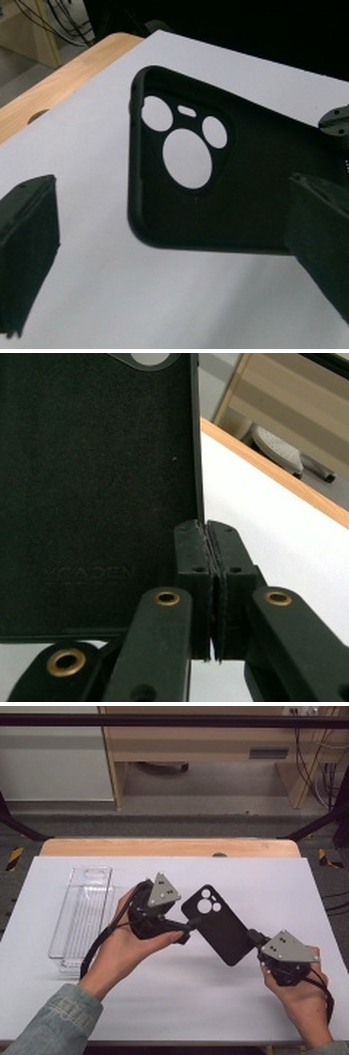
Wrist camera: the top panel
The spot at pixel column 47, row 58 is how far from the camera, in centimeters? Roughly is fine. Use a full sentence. The camera is separated from the spot at pixel column 47, row 58 by 160cm.
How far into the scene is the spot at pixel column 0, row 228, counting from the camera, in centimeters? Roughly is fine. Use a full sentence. In camera coordinates, the spot at pixel column 0, row 228 has a depth of 6cm.
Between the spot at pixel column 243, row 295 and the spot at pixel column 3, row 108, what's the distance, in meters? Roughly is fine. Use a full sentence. The direct distance between the spot at pixel column 243, row 295 and the spot at pixel column 3, row 108 works out to 0.42m.
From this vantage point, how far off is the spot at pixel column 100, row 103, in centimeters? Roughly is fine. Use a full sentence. Along the camera's viewing axis, the spot at pixel column 100, row 103 is 42cm out.
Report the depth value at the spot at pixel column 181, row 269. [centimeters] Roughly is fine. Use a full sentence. The spot at pixel column 181, row 269 appears at a camera distance of 27cm.
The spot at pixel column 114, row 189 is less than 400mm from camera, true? yes
